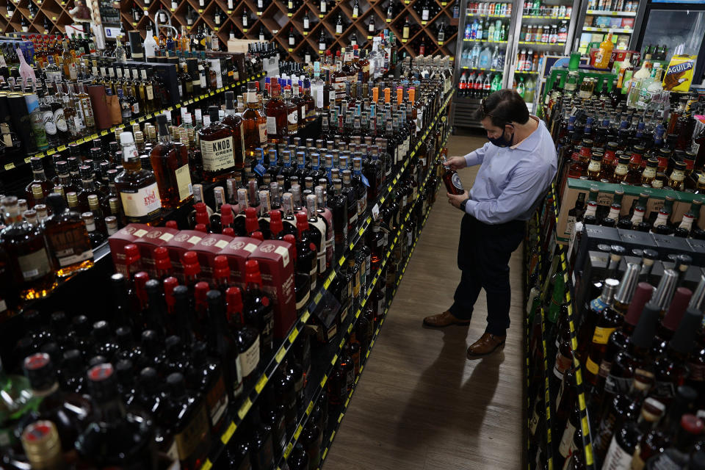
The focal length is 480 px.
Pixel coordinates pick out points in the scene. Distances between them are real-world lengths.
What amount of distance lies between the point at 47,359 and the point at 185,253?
1.80 feet

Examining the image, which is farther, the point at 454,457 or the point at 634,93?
the point at 634,93

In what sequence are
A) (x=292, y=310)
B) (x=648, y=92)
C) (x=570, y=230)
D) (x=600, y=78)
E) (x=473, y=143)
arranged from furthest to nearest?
(x=473, y=143) → (x=600, y=78) → (x=648, y=92) → (x=570, y=230) → (x=292, y=310)

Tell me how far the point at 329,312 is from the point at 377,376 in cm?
101

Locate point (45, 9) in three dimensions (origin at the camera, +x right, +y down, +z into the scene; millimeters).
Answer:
(-6167, -4542, 9562)

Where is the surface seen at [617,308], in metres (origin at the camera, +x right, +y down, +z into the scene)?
(0.85, 0.23, 1.52)

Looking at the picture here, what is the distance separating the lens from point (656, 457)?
98 centimetres

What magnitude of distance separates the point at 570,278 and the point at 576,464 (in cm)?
81

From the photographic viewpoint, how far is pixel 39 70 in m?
4.53

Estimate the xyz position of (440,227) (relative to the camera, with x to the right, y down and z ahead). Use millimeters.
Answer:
(963, -84, 5172)

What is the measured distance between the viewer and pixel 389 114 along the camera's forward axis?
11.0 feet

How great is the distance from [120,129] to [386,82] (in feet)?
10.0

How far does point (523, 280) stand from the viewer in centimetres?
416

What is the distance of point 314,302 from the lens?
1845mm

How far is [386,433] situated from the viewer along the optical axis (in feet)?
8.80

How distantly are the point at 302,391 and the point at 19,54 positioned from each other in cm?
364

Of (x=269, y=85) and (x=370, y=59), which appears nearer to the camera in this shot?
(x=269, y=85)

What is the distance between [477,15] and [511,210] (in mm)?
6357

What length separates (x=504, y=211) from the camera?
2.62 meters

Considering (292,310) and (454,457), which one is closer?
(292,310)

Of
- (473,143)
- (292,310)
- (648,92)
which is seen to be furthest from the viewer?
(473,143)

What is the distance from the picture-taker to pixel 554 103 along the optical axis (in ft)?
14.9

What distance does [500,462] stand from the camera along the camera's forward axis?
253cm
